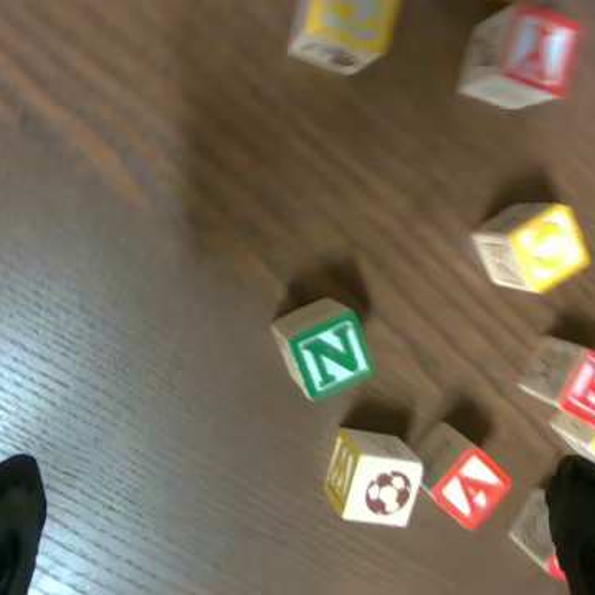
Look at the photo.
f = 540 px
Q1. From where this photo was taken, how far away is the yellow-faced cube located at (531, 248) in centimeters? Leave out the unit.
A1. 22.5

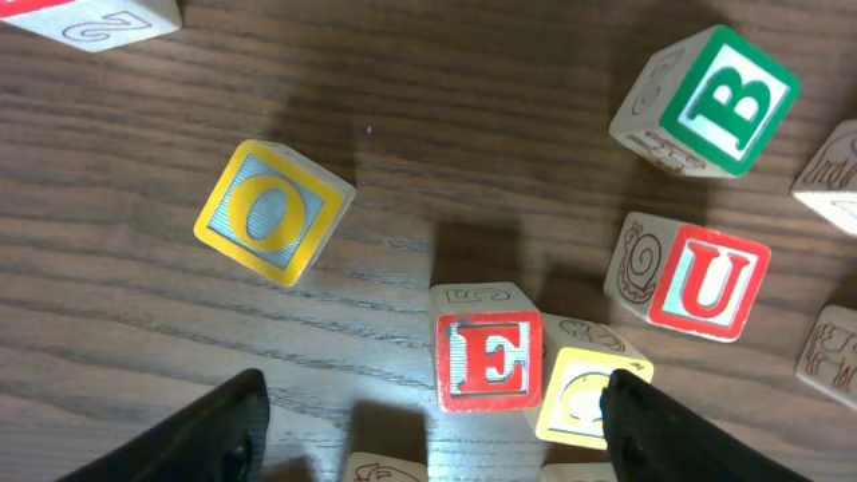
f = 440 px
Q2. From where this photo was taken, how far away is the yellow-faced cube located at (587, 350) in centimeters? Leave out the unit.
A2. 12.3

